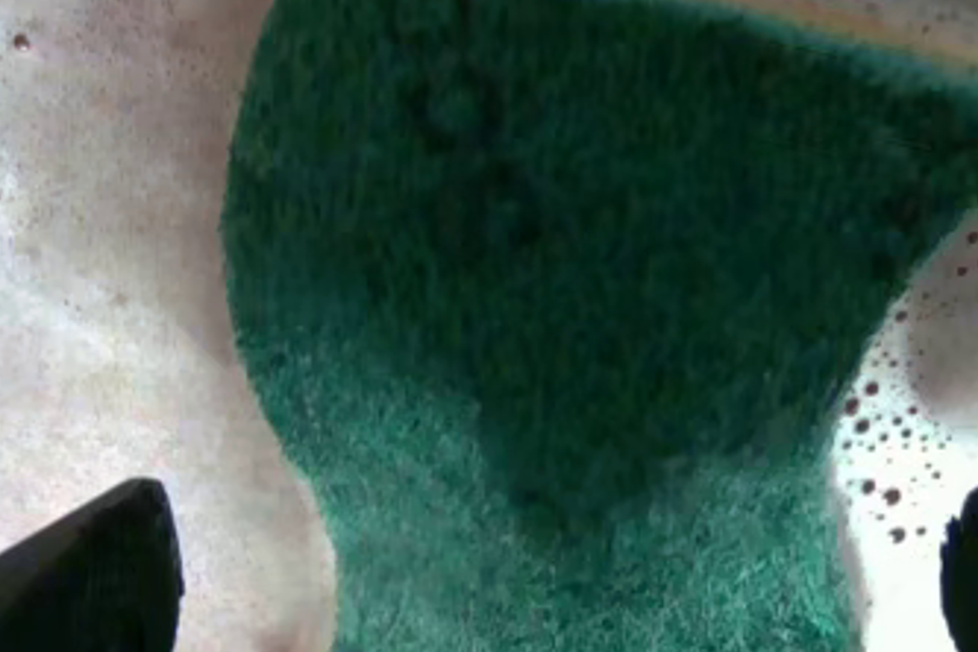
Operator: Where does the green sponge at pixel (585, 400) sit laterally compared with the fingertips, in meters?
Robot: right 0.003 metres
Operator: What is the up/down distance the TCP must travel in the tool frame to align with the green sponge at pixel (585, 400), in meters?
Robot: up 0.017 metres
